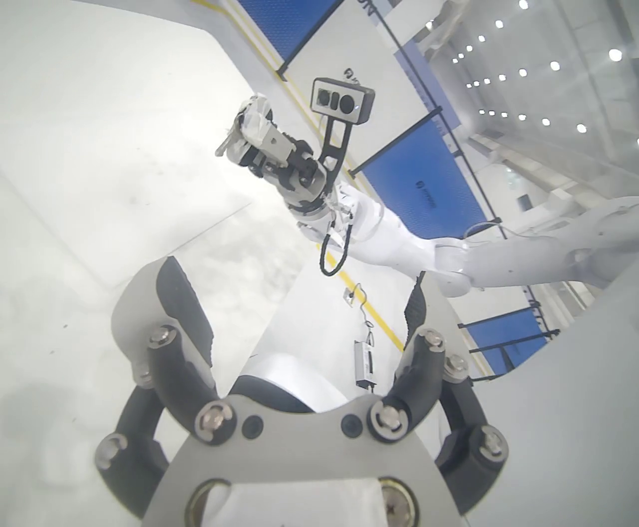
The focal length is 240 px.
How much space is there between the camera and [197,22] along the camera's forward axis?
5.977 ft

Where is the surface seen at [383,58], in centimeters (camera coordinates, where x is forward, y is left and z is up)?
(214.0, -68.3, 192.5)

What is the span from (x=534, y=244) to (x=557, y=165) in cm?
643.4

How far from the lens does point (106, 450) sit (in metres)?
0.062

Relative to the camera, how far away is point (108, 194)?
268 mm

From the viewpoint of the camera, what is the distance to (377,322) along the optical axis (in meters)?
1.987

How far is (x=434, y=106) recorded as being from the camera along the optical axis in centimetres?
224.3

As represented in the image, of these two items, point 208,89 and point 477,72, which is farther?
point 477,72

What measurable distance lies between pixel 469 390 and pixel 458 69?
6.999 m

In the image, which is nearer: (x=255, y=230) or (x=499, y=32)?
(x=255, y=230)

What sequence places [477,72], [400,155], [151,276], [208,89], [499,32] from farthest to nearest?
[477,72] → [499,32] → [400,155] → [208,89] → [151,276]

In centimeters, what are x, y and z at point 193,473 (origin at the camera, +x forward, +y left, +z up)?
(5.2, 2.7, -4.9)

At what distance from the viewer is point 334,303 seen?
169.2cm

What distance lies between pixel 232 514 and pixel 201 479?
11mm

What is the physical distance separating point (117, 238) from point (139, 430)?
264mm

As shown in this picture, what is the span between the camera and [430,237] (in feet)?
9.841

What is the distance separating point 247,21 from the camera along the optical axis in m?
2.278

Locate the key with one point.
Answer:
(223, 146)
